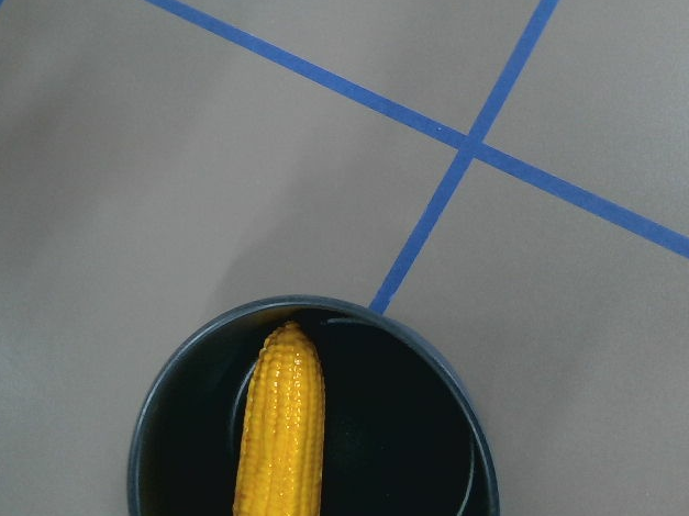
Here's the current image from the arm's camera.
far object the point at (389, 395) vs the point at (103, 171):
point at (103, 171)
